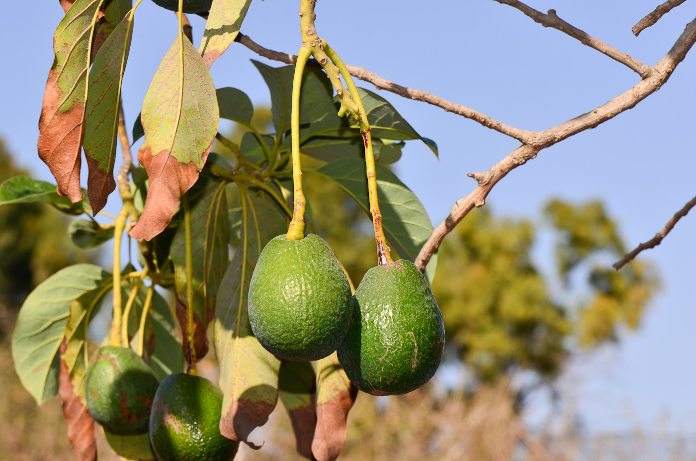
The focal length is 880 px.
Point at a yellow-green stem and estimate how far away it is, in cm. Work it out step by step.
Location: (295, 145)
Opposite edges: (295, 239), (304, 45)
Apparent span = √((304 − 295)² + (239 − 45)²) = 194 px
True span ≈ 13.2 cm
Distance = focal length × true span / apparent span = 880 × 13.2 / 194 = 59.9 cm
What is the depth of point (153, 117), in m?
0.64
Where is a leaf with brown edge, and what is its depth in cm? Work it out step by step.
Location: (236, 330)
Opposite edges: (238, 438), (253, 196)
Apparent span = √((253 − 238)² + (438 − 196)²) = 242 px
True span ≈ 21.1 cm
Distance = focal length × true span / apparent span = 880 × 21.1 / 242 = 76.7 cm
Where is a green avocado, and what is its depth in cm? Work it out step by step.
Location: (392, 332)
Opposite edges: (384, 395), (403, 260)
Apparent span = √((403 − 384)² + (395 − 260)²) = 136 px
True span ≈ 9.4 cm
Distance = focal length × true span / apparent span = 880 × 9.4 / 136 = 60.8 cm
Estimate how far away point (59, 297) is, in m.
1.02
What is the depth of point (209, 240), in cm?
88.4
